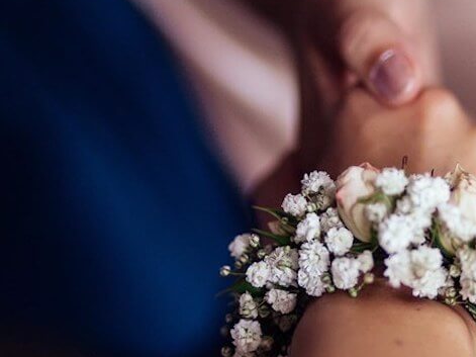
Estimate how far from the lens the white flower cluster near <434, 268> is.

41.8 centimeters

Estimate how far from the lens the flower bud near <467, 210> is.

42.6 centimeters

